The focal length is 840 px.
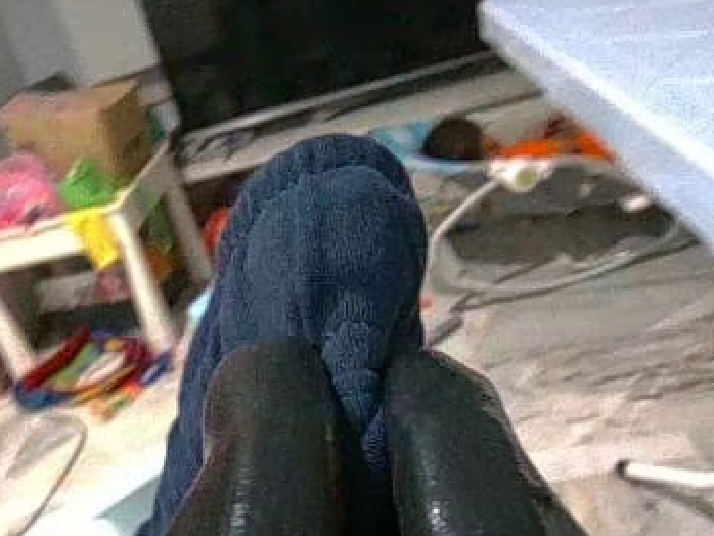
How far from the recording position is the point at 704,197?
412 mm

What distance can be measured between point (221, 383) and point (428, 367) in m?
0.022

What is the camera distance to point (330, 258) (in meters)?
0.094

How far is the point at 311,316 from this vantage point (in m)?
0.092

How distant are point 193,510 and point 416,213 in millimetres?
49

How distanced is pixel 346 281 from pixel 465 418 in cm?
2.2

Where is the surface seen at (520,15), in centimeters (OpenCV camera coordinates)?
(15.8, -24.4, 84.5)

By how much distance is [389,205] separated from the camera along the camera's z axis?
0.100 meters

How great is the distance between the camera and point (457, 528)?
63 mm

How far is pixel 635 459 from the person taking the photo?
128.7 centimetres

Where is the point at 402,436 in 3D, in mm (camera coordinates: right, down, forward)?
(4, 16, 77)

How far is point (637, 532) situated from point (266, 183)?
1.174 m

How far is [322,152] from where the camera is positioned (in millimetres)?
108

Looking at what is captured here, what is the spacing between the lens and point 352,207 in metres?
0.097

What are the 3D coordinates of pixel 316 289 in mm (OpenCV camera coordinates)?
(-5, 2, 93)

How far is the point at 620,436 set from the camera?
133.9 centimetres

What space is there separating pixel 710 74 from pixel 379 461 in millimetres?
521
